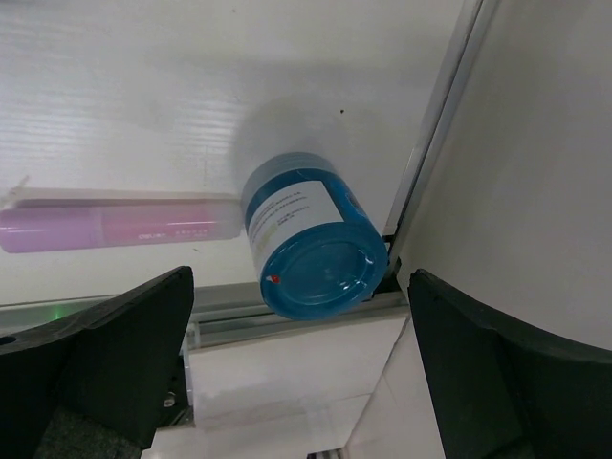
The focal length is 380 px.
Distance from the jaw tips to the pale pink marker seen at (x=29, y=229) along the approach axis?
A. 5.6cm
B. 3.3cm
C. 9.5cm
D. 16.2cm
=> B. 3.3cm
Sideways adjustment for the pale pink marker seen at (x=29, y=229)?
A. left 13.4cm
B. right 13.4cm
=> A. left 13.4cm
